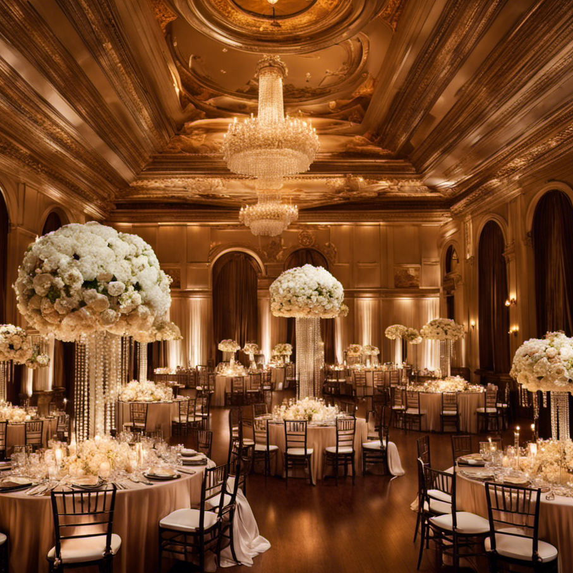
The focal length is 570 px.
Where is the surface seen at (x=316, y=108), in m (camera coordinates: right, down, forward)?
(0.78, -4.60, 14.64)

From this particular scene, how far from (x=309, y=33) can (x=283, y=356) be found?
10453mm

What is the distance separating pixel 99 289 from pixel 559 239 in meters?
9.54

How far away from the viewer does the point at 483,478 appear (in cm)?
506

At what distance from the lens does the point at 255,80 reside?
1307 centimetres

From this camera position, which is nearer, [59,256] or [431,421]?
[59,256]

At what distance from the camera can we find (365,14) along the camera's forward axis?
32.2 ft

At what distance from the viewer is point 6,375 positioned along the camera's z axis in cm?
936

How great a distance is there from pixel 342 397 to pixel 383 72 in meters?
8.82

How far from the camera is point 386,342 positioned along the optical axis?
18.5 m

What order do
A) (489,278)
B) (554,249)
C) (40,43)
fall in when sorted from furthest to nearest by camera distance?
(489,278) > (554,249) > (40,43)

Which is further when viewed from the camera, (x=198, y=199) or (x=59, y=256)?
(x=198, y=199)

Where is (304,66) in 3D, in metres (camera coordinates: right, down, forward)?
(0.39, -4.81, 12.37)

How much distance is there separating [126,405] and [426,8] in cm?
842

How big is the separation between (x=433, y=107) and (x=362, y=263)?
7.31m

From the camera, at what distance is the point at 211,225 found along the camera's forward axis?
1885cm

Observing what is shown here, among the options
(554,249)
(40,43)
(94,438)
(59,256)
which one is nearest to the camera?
(59,256)

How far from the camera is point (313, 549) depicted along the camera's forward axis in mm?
5338

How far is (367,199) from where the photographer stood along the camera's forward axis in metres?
17.9

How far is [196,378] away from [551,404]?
38.6 feet

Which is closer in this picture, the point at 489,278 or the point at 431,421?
the point at 431,421

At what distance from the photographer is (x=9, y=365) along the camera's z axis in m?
9.75

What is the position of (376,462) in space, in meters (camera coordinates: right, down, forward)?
(1.30, 2.52, 8.16)
